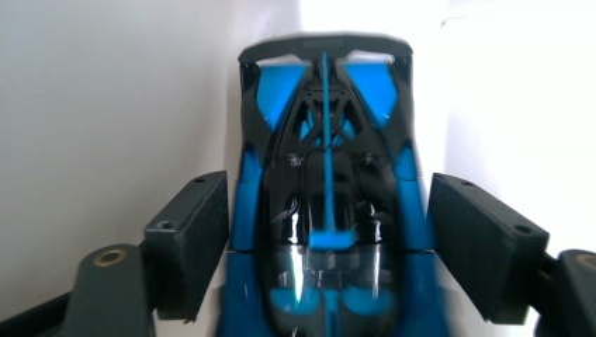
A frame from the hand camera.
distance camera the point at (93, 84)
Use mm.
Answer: about 162 mm
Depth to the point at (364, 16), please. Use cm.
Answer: about 15.2 cm
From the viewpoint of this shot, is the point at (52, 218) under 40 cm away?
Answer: yes
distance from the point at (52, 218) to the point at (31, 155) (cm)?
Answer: about 3.6 cm
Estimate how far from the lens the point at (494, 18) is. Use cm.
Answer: about 14.6 cm
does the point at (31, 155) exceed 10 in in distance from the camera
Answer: no
